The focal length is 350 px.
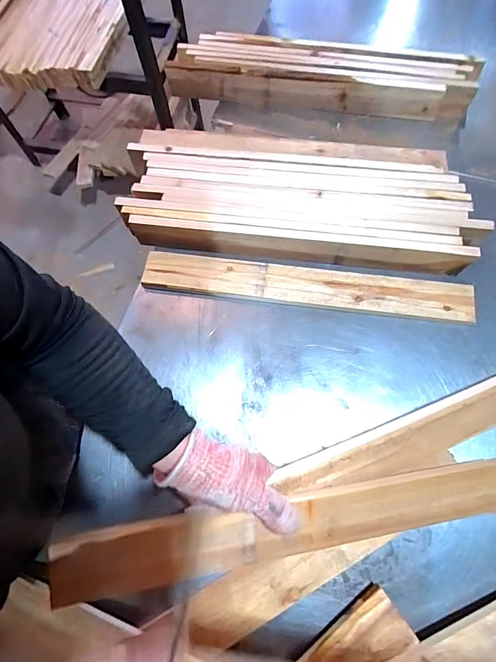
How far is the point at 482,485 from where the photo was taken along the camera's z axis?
0.406 meters

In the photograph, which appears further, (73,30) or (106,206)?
(106,206)

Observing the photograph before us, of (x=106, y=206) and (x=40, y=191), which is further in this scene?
(x=40, y=191)

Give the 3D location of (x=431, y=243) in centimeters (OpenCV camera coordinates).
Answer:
(26.0, -12.4, 50.1)

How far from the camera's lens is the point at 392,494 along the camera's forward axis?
38.3cm

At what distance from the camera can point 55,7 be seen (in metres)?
1.201

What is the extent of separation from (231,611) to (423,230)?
0.539 m

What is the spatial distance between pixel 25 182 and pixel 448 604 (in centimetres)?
209.0

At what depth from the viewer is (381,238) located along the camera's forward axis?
19.95 inches

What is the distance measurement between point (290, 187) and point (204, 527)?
467mm

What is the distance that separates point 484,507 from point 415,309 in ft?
0.847

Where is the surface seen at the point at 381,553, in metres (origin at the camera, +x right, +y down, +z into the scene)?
(0.159, 0.265, 0.423)

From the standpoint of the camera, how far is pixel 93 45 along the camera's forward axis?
1.150m

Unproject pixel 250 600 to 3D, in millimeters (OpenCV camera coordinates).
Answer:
(2, 300, 394)

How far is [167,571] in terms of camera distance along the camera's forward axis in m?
0.332

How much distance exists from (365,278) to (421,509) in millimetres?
308

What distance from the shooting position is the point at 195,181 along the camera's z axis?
0.554m

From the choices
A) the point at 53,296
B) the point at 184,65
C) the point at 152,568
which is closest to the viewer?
the point at 53,296

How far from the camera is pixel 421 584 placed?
40.9 centimetres

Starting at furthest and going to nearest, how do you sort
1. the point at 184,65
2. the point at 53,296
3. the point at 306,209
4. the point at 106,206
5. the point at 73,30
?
1. the point at 106,206
2. the point at 73,30
3. the point at 184,65
4. the point at 306,209
5. the point at 53,296

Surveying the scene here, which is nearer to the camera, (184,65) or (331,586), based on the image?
(331,586)

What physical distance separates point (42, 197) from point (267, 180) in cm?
154.3

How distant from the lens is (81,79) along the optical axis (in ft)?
3.724
